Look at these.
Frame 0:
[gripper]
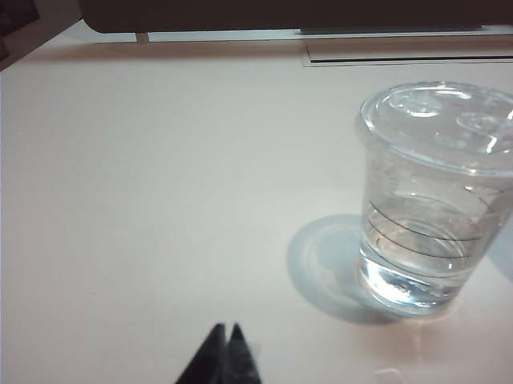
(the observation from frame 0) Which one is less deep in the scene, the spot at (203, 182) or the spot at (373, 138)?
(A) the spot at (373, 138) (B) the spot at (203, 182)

(A) the spot at (373, 138)

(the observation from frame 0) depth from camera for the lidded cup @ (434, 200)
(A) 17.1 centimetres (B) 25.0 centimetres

(A) 17.1 centimetres

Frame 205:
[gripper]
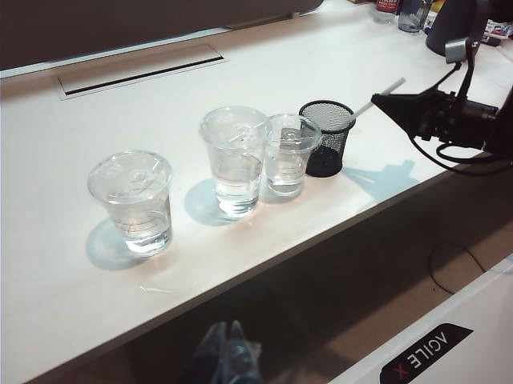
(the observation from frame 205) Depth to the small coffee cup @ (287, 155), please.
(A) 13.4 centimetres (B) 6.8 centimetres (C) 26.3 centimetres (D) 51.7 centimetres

(D) 51.7 centimetres

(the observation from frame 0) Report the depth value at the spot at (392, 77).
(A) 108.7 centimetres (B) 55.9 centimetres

(B) 55.9 centimetres

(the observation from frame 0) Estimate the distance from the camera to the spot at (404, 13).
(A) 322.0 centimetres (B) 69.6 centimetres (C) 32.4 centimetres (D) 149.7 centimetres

(B) 69.6 centimetres

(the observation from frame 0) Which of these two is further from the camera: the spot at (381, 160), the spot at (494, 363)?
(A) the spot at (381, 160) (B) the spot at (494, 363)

(B) the spot at (494, 363)

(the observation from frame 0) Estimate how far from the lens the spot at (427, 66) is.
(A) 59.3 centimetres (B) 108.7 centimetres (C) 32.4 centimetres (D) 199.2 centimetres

(A) 59.3 centimetres

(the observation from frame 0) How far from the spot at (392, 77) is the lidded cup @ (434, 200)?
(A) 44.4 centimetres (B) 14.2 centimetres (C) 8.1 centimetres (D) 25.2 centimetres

(A) 44.4 centimetres

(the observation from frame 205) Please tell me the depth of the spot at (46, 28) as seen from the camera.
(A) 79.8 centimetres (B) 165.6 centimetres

(A) 79.8 centimetres

